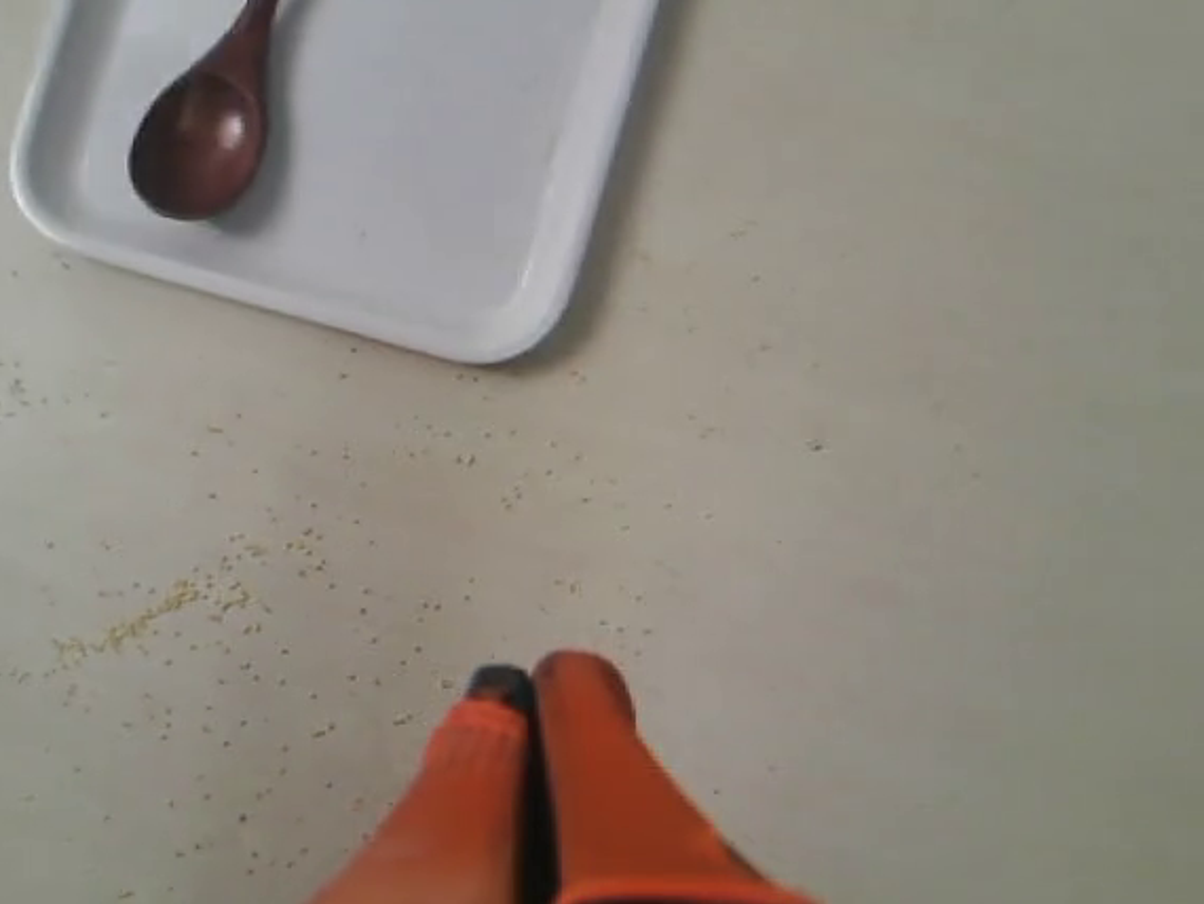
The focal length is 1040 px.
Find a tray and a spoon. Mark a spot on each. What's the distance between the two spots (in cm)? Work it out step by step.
Tray: at (423, 201), depth ~ 35.7 cm
Spoon: at (197, 153), depth ~ 34.9 cm
Gap across the image ~ 7.5 cm
Depth gap = 35.7 - 34.9 = 0.8 cm
Total distance = sqrt(gap across the image**2 + depth gap**2) = sqrt(7.5**2 + 0.8**2) = 7.5 cm
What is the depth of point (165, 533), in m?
0.355
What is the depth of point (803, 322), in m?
0.353
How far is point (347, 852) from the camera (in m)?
0.347
